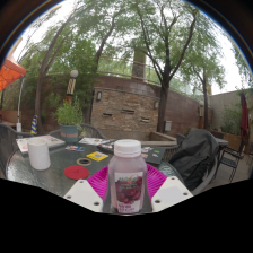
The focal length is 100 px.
the yellow card at column 97, row 156 range from camera = 43.9 cm
the potted plant at column 70, row 115/the red coaster at column 77, row 173 closer to camera = the red coaster
farther item, point column 129, row 134 vs point column 104, row 148 = point column 129, row 134
closest between point column 197, row 142 and point column 89, row 168 = point column 89, row 168
nearest to cam (point column 181, row 161|point column 47, row 156) = point column 47, row 156
point column 72, row 121 depth value = 56.3 cm
distance between the potted plant at column 70, row 115 and the yellow card at column 97, row 156 = 32.8 cm
